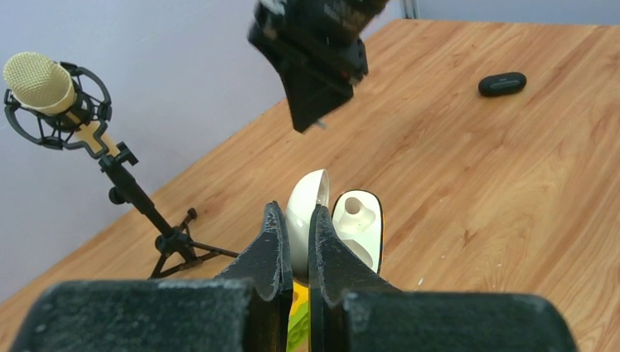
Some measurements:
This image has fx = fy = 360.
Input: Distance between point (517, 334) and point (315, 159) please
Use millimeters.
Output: 555 millimeters.
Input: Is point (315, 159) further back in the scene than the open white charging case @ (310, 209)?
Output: Yes.
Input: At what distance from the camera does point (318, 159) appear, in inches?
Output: 22.9 inches.
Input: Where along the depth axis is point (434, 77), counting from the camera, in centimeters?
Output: 65.4 centimeters.
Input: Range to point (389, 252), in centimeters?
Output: 41.3 centimeters.
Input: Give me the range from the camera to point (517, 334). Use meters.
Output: 0.032 meters.
